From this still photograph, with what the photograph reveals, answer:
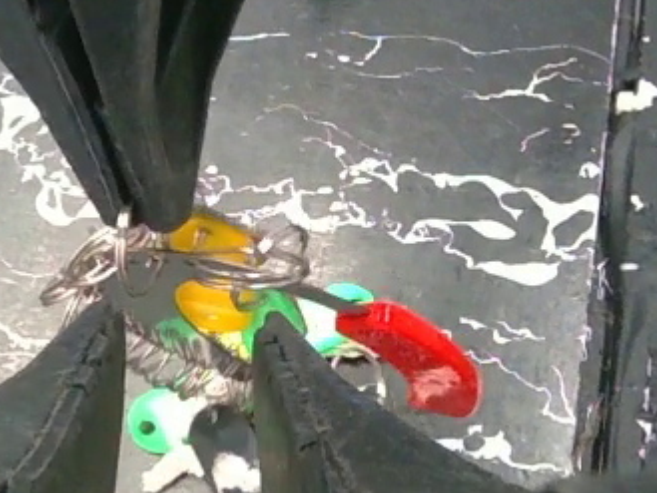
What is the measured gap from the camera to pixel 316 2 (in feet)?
1.23

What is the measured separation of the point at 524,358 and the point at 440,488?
9.36 inches

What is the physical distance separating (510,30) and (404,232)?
0.10 metres

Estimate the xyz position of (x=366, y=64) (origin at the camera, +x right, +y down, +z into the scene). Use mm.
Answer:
(15, -75, 361)

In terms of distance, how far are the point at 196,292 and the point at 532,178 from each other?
0.20 meters

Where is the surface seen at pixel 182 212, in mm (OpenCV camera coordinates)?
(-27, -6, 155)

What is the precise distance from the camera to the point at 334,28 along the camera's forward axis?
0.37 m

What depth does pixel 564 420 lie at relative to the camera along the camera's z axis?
0.30 metres

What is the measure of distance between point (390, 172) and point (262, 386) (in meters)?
0.23

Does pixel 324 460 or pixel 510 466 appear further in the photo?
pixel 510 466

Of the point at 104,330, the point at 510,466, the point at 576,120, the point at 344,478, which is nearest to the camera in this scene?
the point at 344,478

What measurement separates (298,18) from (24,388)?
29.9cm

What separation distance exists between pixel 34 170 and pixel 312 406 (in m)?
0.29

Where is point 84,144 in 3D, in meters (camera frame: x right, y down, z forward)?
(-0.039, -0.016, 0.134)

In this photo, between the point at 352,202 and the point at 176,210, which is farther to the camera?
the point at 352,202

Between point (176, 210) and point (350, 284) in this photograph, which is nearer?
point (176, 210)

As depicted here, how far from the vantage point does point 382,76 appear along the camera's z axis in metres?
0.36

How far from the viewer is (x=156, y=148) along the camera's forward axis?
0.445 ft

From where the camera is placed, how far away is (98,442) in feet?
0.36

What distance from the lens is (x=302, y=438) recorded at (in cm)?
8.8

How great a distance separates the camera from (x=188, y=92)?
0.15m

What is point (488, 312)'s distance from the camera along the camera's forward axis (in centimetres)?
31.3

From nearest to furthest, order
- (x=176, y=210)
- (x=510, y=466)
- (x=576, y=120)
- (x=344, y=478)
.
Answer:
(x=344, y=478)
(x=176, y=210)
(x=510, y=466)
(x=576, y=120)
